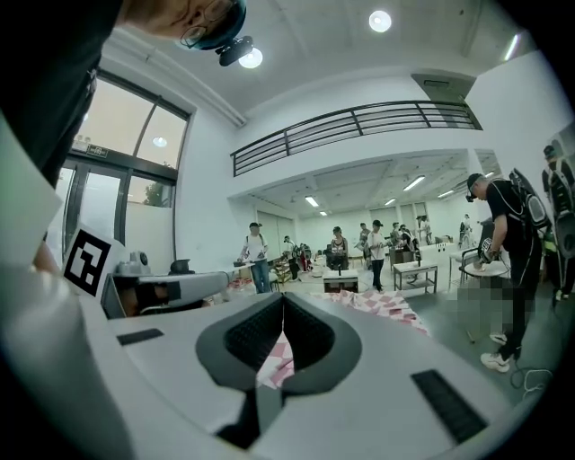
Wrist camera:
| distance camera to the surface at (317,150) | 2.28 m |
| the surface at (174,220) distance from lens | 2.18 m |
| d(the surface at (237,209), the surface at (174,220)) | 1.63 m |
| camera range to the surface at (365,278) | 3.71 m |
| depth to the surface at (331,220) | 6.15 m |
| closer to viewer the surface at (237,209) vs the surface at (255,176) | The surface at (255,176) |
